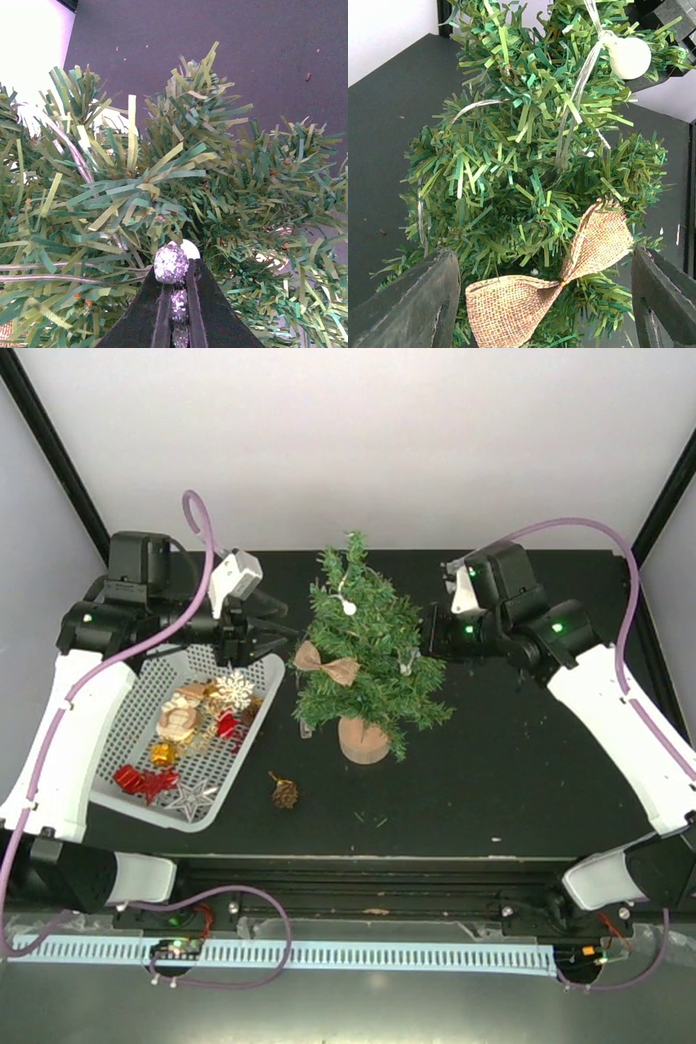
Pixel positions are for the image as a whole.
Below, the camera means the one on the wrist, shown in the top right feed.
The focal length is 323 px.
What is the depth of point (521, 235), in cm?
14.0
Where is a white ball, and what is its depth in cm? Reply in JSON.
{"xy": [628, 56], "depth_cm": 12.1}
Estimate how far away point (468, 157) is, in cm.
13.0
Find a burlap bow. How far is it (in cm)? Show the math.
Position in the image: (594, 244)
Endpoints: (472, 331), (627, 227)
Size in the image = sqrt((627 - 472)^2 + (331 - 227)^2) = 187 px
True size: about 10.3 cm
Depth = focal length * true size / size in the image = 323 * 10.3 / 187 = 17.8 cm
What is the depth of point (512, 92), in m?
0.11
